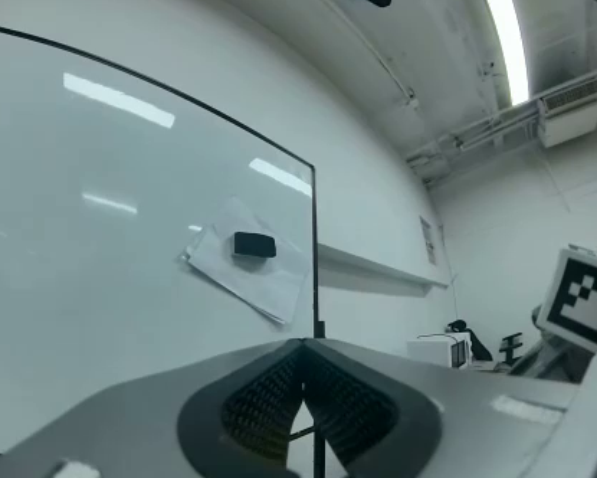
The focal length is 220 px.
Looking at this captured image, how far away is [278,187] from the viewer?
67.6cm

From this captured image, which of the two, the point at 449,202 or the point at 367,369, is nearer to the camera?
the point at 367,369

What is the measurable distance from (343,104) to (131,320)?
216.4 cm

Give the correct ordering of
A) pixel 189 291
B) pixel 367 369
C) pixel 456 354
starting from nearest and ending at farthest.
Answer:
pixel 367 369 < pixel 189 291 < pixel 456 354

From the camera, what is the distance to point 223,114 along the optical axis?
617mm

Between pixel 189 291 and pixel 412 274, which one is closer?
pixel 189 291

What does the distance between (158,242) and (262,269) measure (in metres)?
0.25

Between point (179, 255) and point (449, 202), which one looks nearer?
point (179, 255)

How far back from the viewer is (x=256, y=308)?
1.663 feet

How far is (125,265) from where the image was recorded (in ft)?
1.15

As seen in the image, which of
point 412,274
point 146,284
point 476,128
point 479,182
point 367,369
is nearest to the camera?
point 367,369

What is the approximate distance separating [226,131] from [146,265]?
1.463ft

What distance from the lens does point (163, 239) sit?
16.17 inches

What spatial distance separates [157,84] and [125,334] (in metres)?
0.64

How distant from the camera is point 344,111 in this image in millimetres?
1756

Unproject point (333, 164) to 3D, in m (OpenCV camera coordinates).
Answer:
(0.211, -0.461, 1.295)

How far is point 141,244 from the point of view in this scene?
0.38 m

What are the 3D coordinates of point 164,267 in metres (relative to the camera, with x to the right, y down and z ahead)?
(-0.268, 0.056, 0.398)

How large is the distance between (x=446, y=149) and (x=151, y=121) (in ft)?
11.27

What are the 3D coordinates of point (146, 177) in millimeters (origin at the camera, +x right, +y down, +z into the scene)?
(-334, -133, 416)

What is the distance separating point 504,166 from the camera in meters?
2.40

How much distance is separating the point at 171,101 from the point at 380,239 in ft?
4.43

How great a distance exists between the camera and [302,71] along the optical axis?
4.914 feet
